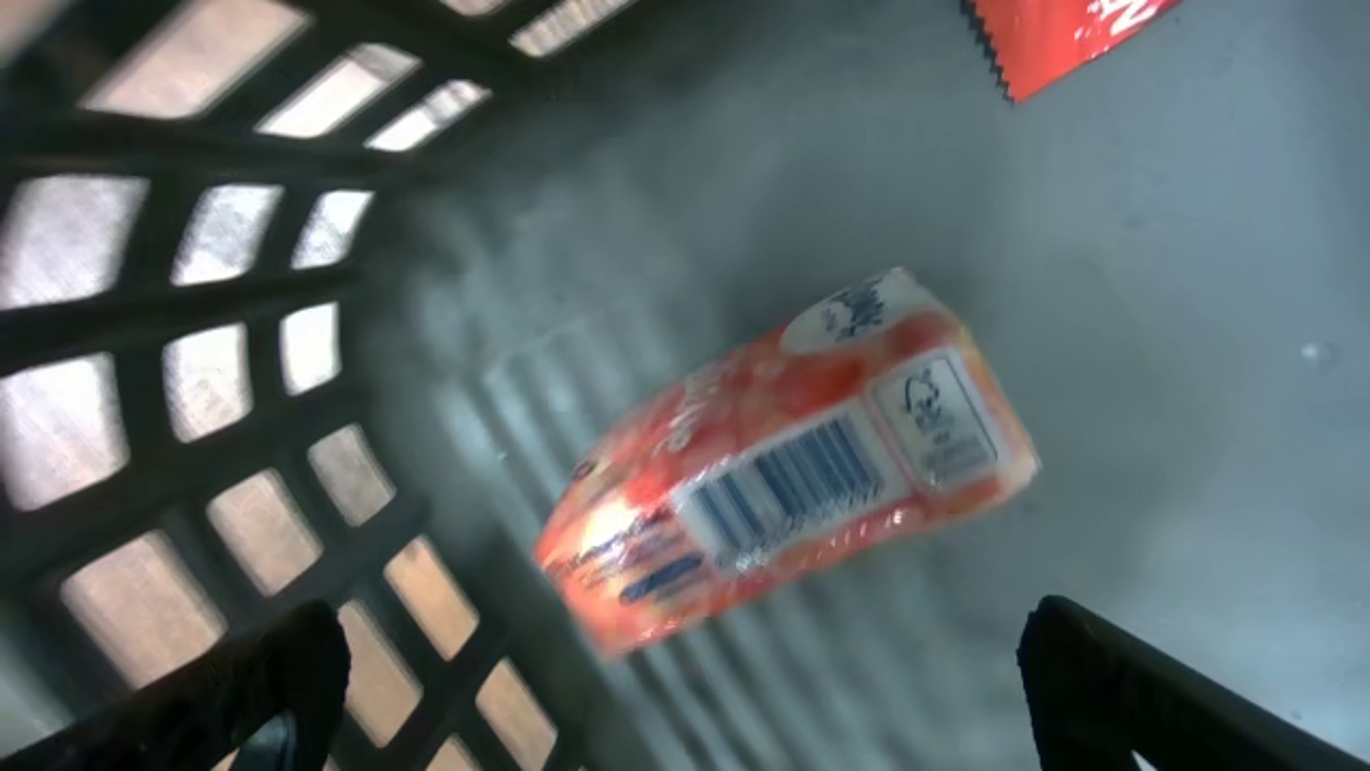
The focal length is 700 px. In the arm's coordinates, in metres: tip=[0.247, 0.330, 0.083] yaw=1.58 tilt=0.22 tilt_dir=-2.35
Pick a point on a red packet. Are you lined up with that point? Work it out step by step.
Red packet: pixel (1049, 33)
Going straight down, the gripper lands at: (693, 581)
Error right in the image ~ 0.054 m
Error up in the image ~ 0.085 m
Image right, in the arm's axes = (cos(yaw), sin(yaw)) = (cos(1.58), sin(1.58)) = (-0.009, 1.000)
Image up, in the arm's axes = (-sin(yaw), cos(yaw)) = (-1.000, -0.009)
Move = error right * image right + error up * image up = 0.054 * (-0.009, 1.000) + 0.085 * (-1.000, -0.009) = (-0.085, 0.053) m
Target = tip + move = (0.247, 0.330) + (-0.085, 0.053) = (0.162, 0.383) m
Length of the move = sqrt((-0.085)**2 + 0.053**2) = 0.100 m
Lined up (within 0.02 m)? 0.100 >= 0.02, so no
